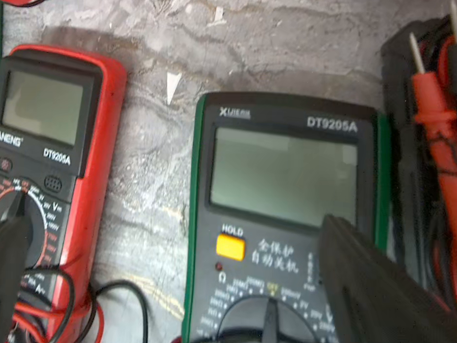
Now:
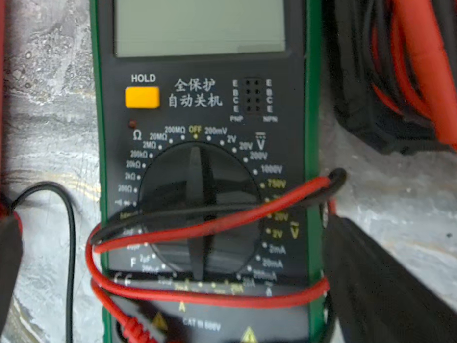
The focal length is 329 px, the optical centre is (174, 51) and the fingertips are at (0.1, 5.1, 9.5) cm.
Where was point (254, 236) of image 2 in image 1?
out of view
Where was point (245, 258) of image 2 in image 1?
out of view
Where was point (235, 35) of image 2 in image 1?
[312, 212]
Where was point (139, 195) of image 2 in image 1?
[219, 331]
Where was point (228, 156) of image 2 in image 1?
[299, 319]
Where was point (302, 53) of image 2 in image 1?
[370, 243]
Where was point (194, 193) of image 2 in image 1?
out of view
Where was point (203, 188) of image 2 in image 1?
[275, 341]
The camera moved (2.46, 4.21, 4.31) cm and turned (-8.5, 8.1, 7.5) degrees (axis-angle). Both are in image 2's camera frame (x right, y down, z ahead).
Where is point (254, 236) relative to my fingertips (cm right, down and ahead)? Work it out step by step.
Match in image 1: out of view, so can't triangulate
Depth by eye ≈ 11.4 cm
Right of the camera ≈ 2.8 cm
Down from the camera ≈ 6.0 cm
From the fingertips = (right, down, depth) - fingertips = (2.8, 6.0, 11.4) - (0.1, 5.1, 9.5) = (2.7, 0.9, 1.9) cm
Between the fingers? maybe
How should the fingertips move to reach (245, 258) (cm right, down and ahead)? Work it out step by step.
Match in image 1: out of view, so can't triangulate
Depth by eye ≈ 11.5 cm
Right of the camera ≈ 2.5 cm
Down from the camera ≈ 6.8 cm
From the fingertips = (right, down, depth) - fingertips = (2.5, 6.8, 11.5) - (0.1, 5.1, 9.5) = (2.4, 1.7, 2.0) cm
Between the fingers? no
